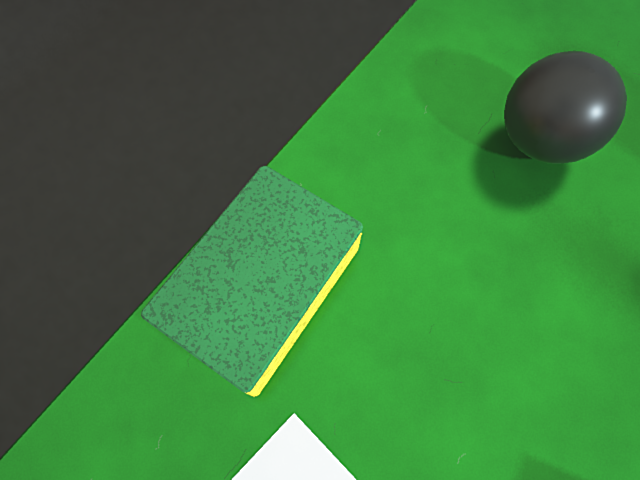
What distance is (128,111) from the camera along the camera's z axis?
118.5 cm

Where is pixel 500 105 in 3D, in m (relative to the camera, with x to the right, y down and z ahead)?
(0.128, -0.095, 0.328)

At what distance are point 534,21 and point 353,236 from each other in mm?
246

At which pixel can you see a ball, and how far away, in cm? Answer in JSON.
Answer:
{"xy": [565, 107], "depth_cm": 25.7}

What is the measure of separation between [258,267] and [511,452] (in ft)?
0.543

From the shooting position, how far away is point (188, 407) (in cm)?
25.3

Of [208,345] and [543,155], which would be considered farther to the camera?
[543,155]

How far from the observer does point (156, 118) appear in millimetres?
1177

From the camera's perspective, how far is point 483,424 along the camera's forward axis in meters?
0.250

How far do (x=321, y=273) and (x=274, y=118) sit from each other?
0.995 m

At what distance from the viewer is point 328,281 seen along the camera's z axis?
25.1cm

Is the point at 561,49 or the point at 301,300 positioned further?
the point at 561,49

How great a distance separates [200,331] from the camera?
233mm

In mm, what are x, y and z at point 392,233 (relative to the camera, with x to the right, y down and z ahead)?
(46, -4, 292)

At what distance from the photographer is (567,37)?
352 mm

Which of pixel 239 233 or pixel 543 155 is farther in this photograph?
pixel 543 155

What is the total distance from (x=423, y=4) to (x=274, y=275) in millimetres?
259

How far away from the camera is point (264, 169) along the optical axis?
0.268m
